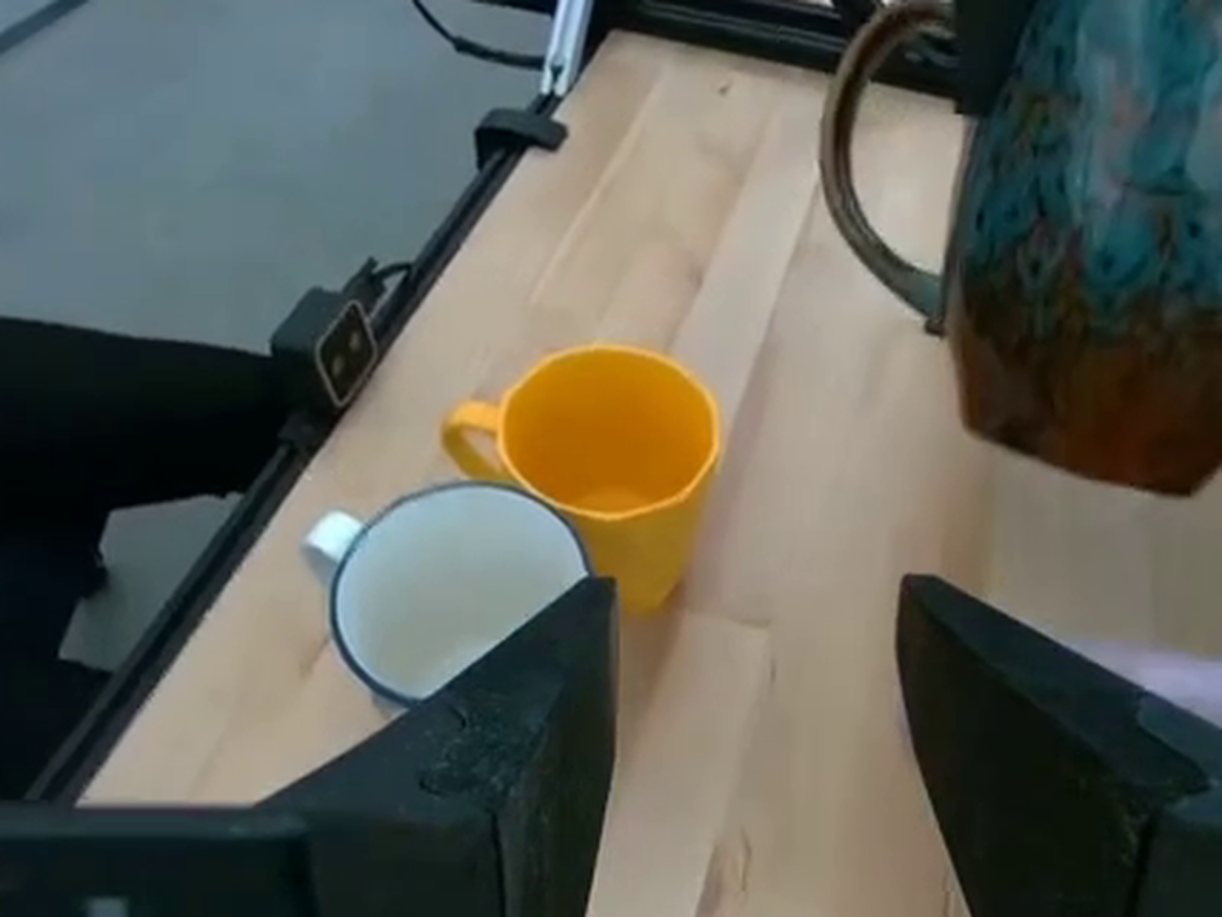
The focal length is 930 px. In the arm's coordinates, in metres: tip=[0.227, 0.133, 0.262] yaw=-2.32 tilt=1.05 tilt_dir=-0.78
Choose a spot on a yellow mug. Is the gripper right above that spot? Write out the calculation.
Yellow mug: at (603, 427)
Spot straight below the gripper: below the picture
Gap right in the picture ≈ -0.035 m
Gap up in the picture ≈ 0.216 m
Picture right, in the arm's axes = (cos(yaw), sin(yaw)) = (cos(-2.32), sin(-2.32)) = (-0.681, -0.732)
Picture up, in the arm's axes = (-sin(yaw), cos(yaw)) = (0.732, -0.681)
Move = gap right · picture right + gap up · picture up = -0.035 · (-0.681, -0.732) + 0.216 · (0.732, -0.681) = (0.182, -0.121) m
Goal = tip + move = (0.227, 0.133) + (0.182, -0.121) = (0.409, 0.012) m
Length of the move = √(0.182² + (-0.121)²) = 0.219 m
Lined up (within 0.02 m)? 0.219 ≥ 0.02, so no
